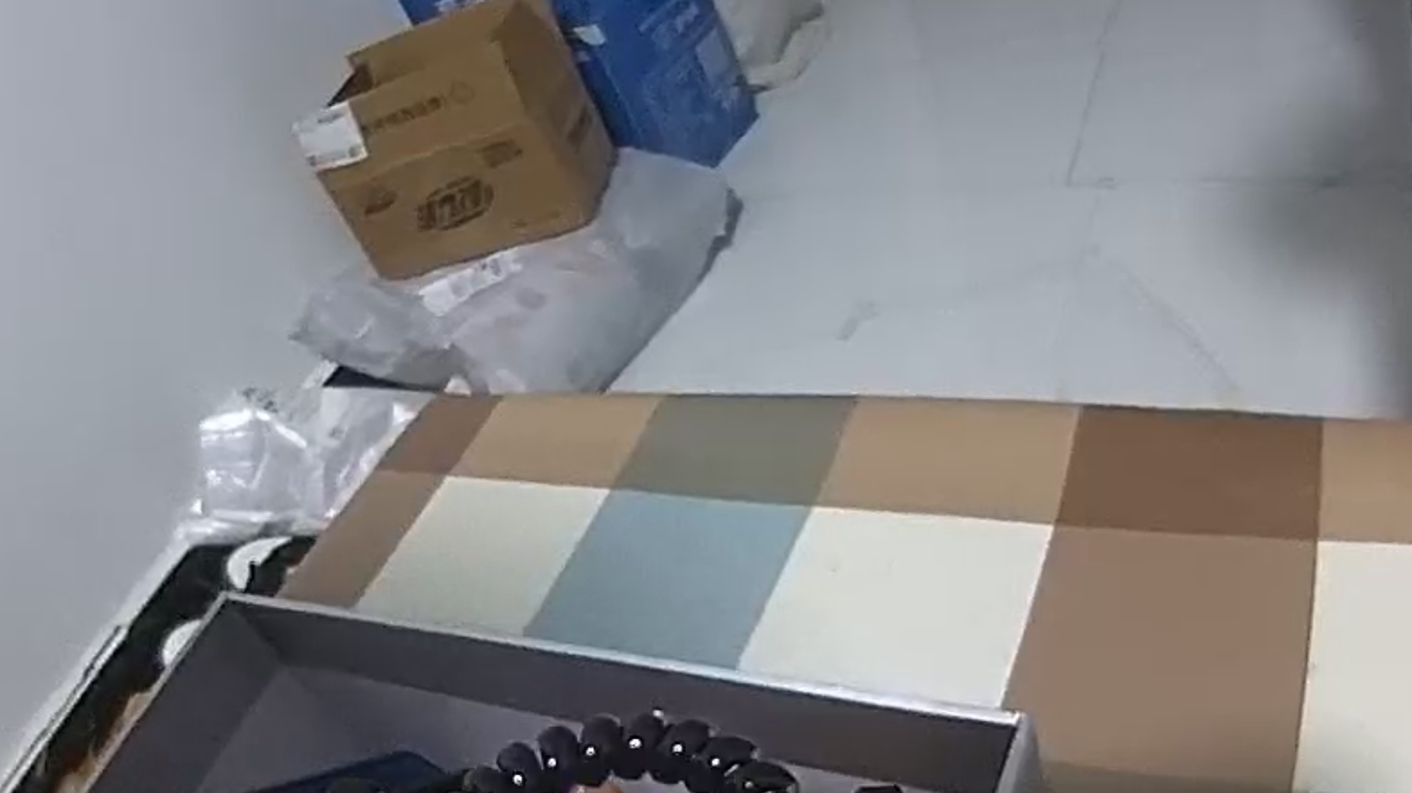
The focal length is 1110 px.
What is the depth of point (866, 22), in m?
1.527
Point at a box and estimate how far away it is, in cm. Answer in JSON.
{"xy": [457, 146], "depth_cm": 105.4}
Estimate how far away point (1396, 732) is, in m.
0.169
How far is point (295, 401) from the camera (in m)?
1.103
